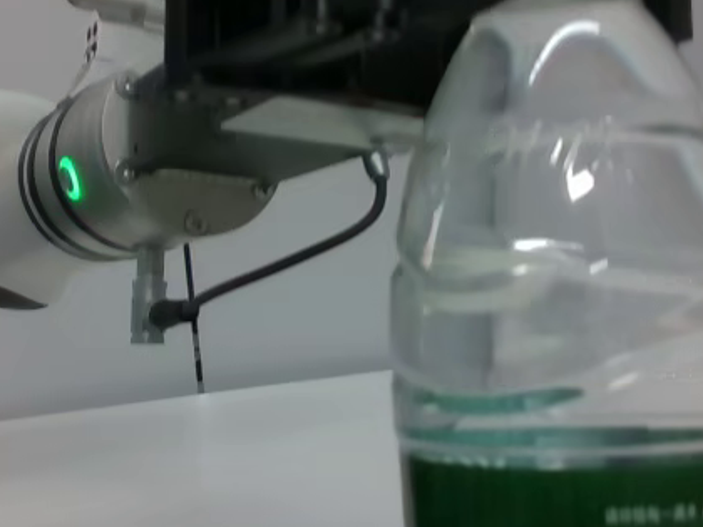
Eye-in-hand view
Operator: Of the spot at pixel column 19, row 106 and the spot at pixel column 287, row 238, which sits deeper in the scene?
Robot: The more distant is the spot at pixel column 287, row 238.
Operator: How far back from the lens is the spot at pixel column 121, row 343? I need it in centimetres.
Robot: I'd say 70.3 cm.
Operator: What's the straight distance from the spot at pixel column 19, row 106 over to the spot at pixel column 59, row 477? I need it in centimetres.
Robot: roughly 28.4 cm
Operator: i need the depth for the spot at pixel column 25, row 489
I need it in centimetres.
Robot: Approximately 58.5 cm.
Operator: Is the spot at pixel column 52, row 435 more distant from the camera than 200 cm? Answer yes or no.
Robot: no
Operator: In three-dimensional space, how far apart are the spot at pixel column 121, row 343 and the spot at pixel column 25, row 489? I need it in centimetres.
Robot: Best guess: 14.2 cm.
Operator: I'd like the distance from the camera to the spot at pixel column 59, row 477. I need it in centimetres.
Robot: Depth: 59.8 cm.
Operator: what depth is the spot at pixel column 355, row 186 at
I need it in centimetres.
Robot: The camera is 71.6 cm from the spot at pixel column 355, row 186.
